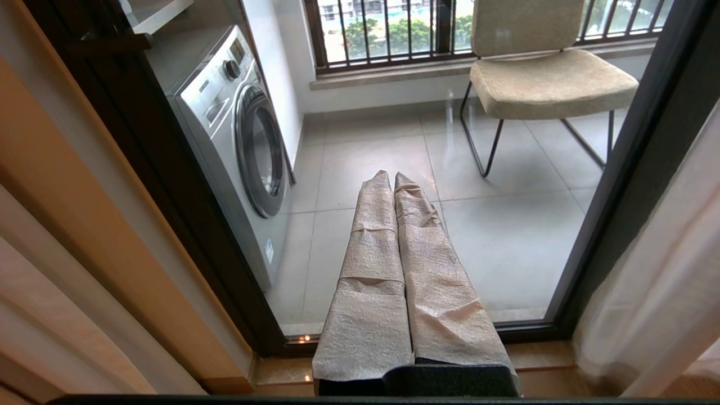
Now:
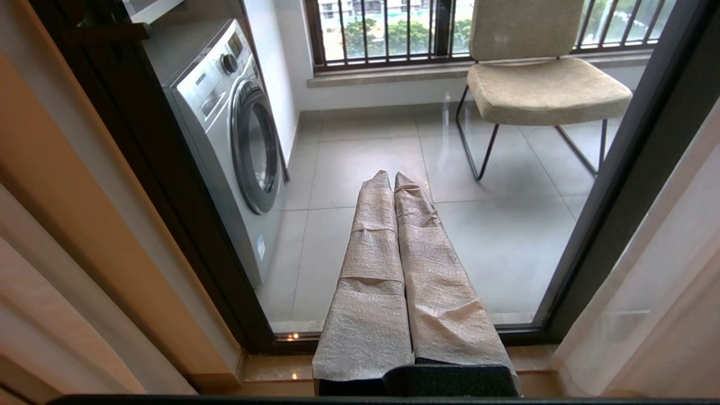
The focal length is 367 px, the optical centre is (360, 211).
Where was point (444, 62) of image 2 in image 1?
[446, 59]
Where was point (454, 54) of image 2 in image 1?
[456, 51]
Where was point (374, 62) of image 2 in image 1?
[376, 62]
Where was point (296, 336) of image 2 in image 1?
[307, 338]
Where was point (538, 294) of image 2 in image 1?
[548, 289]
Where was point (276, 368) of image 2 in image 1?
[288, 370]
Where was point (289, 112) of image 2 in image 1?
[293, 115]
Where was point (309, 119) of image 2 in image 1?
[313, 121]
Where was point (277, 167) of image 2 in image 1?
[282, 171]
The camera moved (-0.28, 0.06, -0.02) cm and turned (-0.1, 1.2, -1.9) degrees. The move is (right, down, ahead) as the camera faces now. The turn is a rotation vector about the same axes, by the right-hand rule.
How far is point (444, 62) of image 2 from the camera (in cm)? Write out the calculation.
Same point in image 1: (446, 59)
Lens distortion: small
Without the rotation = (446, 59) rotated by (0.1, -1.2, 1.9) degrees = (443, 62)
Disparity in x = 443 - 444 = -1 px, too small to triangulate
Estimated depth ≈ 184.5 cm
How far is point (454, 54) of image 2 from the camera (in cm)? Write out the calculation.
Same point in image 1: (456, 51)
Lens distortion: small
Without the rotation = (456, 51) rotated by (0.1, -1.2, 1.9) degrees = (453, 54)
Disparity in x = 453 - 454 = -1 px, too small to triangulate
Estimated depth ≈ 181.4 cm
